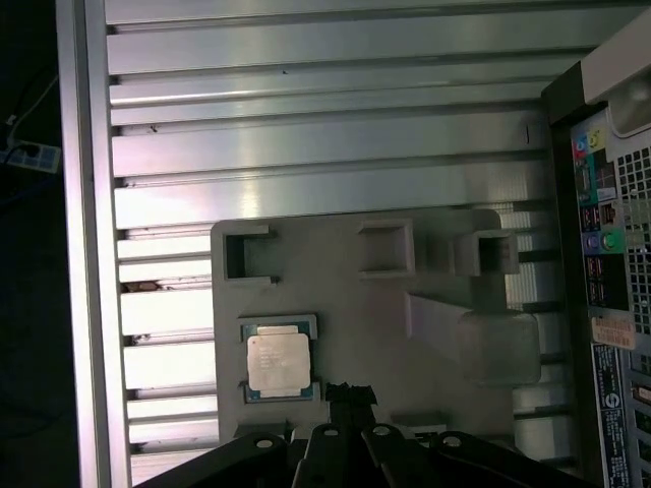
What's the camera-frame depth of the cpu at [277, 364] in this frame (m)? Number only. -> 0.280
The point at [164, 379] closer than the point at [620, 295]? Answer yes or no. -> no
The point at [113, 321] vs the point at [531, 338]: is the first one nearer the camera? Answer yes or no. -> no
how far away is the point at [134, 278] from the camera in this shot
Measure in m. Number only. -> 0.302
